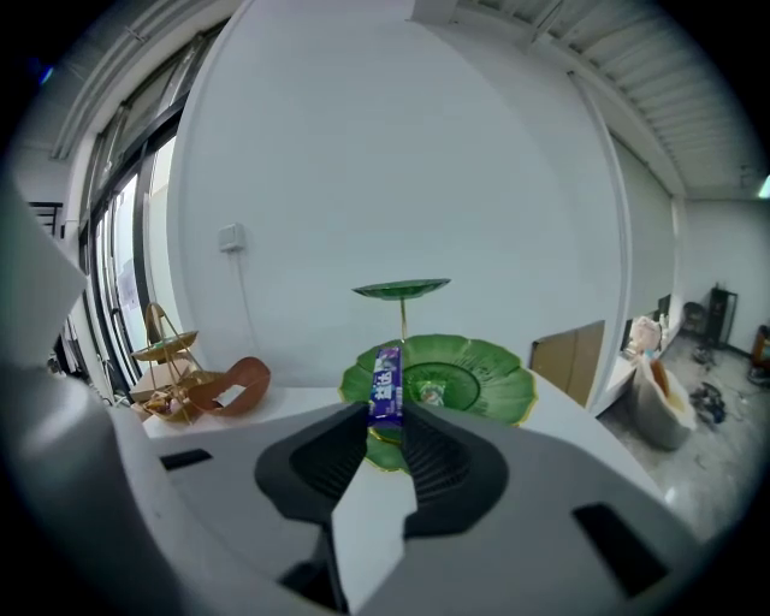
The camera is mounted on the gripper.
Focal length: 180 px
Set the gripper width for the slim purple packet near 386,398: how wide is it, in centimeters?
I'd say 2cm.
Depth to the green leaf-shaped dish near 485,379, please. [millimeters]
Depth: 185mm.
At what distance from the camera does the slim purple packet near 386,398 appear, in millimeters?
The camera is 110mm from the slim purple packet near 386,398.
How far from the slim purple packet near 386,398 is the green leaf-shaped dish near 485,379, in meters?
Roughly 0.14m in a straight line.
